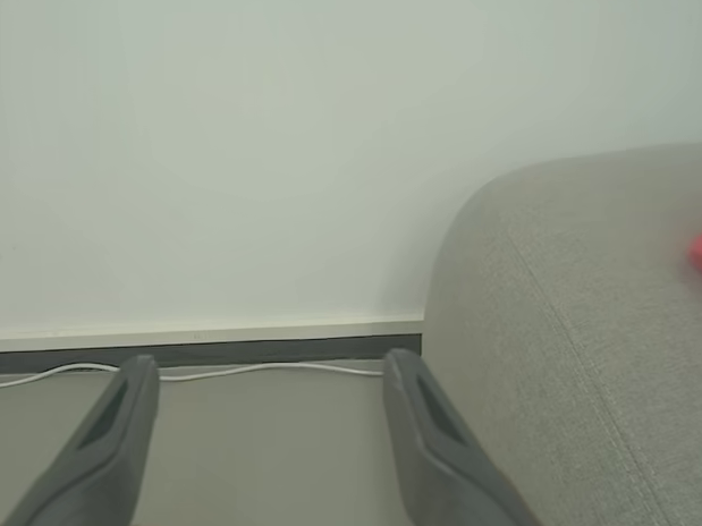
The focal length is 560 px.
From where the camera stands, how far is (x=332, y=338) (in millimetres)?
822

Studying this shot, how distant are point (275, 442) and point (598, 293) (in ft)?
1.581

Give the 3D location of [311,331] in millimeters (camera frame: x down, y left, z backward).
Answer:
(99, 60, -809)

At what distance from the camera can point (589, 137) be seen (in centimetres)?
68.9

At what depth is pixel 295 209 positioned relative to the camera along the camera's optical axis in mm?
712

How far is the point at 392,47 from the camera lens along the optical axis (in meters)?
0.618

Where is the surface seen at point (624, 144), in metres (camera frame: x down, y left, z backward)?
(-0.132, -0.303, -0.696)

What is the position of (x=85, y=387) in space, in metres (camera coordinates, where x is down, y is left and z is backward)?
(0.186, 0.404, -0.789)

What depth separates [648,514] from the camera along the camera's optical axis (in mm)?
242

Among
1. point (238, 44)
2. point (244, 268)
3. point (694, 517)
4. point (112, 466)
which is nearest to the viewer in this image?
point (112, 466)

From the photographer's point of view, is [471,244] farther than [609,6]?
No

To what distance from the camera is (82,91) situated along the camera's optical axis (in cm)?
61.1

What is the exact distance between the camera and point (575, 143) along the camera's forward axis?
690 millimetres

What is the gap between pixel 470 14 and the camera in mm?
609

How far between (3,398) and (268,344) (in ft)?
1.362

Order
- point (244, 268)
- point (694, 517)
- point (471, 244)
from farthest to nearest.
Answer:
point (244, 268)
point (471, 244)
point (694, 517)

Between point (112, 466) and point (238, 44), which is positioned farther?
point (238, 44)

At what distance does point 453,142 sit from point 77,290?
0.538m

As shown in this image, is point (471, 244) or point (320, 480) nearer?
point (471, 244)

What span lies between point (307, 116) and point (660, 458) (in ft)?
1.650

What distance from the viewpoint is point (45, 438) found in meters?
0.705

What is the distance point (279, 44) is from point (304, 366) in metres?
0.445

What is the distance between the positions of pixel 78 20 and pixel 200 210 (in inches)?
9.67
